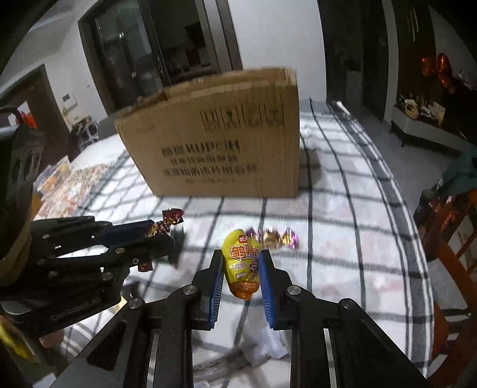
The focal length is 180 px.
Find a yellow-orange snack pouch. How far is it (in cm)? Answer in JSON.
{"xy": [241, 269], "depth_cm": 11.0}
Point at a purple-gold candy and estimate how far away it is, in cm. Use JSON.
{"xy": [273, 236], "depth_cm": 19.0}
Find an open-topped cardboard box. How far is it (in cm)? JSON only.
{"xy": [221, 140], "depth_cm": 18.8}
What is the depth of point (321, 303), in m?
0.070
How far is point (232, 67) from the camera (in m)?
1.107
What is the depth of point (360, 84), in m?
2.152
